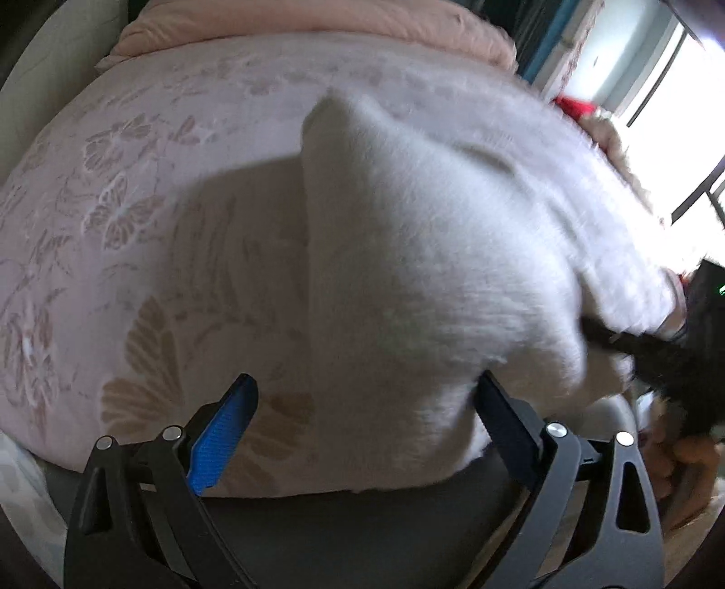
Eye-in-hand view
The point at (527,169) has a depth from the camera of fifteen inches.
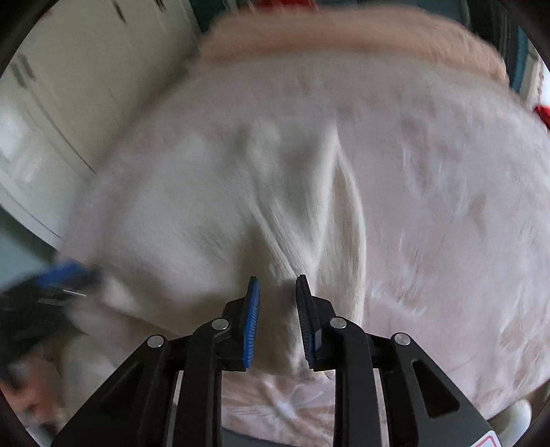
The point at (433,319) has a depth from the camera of six inches.
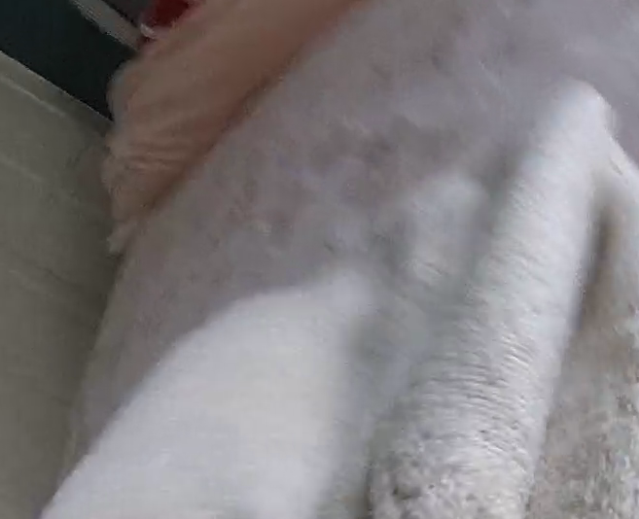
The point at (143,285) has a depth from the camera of thirty-five inches.
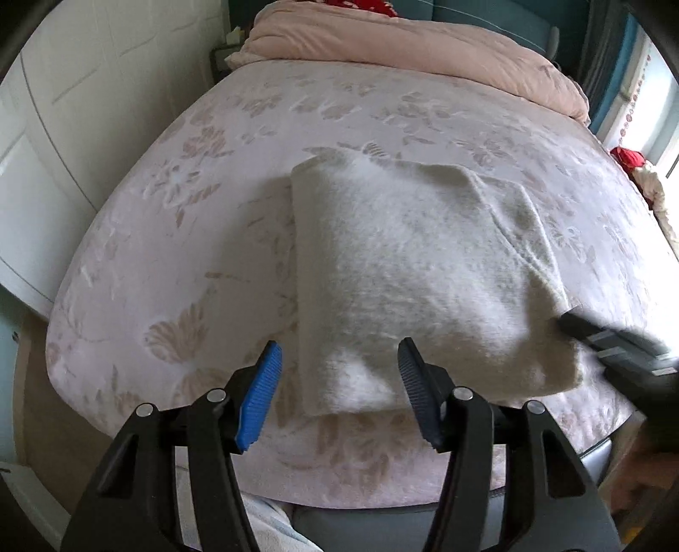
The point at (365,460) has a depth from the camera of seven inches.
